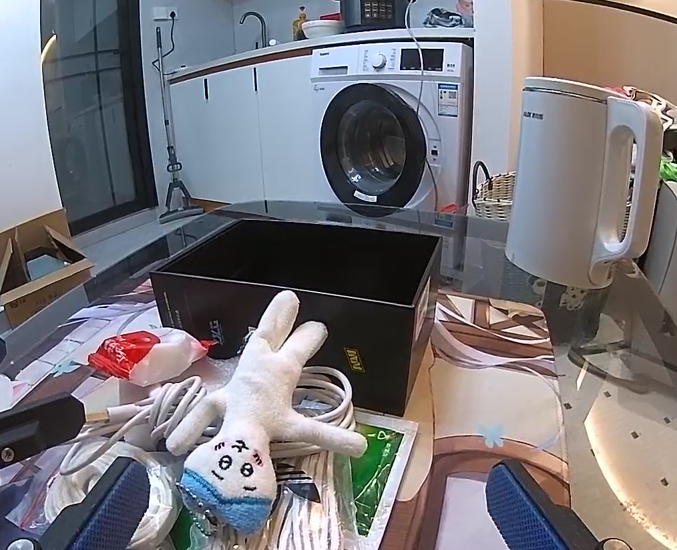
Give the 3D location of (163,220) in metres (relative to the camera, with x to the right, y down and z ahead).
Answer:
(-1.006, -0.345, 2.237)

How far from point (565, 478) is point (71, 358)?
0.37 metres

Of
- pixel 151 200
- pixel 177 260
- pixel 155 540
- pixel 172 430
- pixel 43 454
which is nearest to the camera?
pixel 155 540

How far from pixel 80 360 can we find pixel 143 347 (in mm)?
135

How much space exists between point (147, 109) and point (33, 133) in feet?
3.47

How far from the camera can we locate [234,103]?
1896 millimetres

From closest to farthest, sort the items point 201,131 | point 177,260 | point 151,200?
point 177,260, point 201,131, point 151,200

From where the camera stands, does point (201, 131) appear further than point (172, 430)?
Yes

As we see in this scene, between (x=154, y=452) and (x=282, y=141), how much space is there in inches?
69.19

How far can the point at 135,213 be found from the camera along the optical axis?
2.25m

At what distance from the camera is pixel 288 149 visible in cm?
177.2

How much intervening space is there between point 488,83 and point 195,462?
131.5 centimetres

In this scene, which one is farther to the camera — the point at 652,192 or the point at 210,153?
the point at 210,153

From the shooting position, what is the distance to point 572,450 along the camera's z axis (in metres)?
0.20

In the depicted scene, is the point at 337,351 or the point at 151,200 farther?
the point at 151,200

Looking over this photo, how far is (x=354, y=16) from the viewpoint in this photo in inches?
53.06

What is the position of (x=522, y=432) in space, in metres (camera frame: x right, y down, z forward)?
(0.111, 0.089, 0.213)

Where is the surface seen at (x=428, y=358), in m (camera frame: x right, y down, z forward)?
(0.065, 0.058, 0.284)

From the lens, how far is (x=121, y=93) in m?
1.97

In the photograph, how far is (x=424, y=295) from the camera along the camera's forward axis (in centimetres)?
23.0

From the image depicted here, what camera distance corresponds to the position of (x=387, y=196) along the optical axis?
4.462 ft

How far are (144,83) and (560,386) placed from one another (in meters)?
2.51

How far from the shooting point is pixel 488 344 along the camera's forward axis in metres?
0.30
